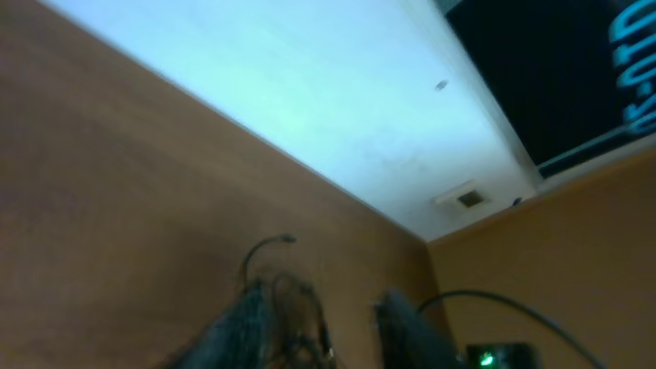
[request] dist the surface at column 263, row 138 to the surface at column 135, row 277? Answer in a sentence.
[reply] The distance separating the surface at column 263, row 138 and the surface at column 135, row 277 is roughly 14.9 in.
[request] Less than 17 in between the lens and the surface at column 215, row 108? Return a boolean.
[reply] False
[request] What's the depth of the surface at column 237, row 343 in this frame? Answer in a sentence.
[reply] The surface at column 237, row 343 appears at a camera distance of 2.5 in.
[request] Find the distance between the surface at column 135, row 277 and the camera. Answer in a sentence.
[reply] The estimated depth of the surface at column 135, row 277 from the camera is 14.8 in.
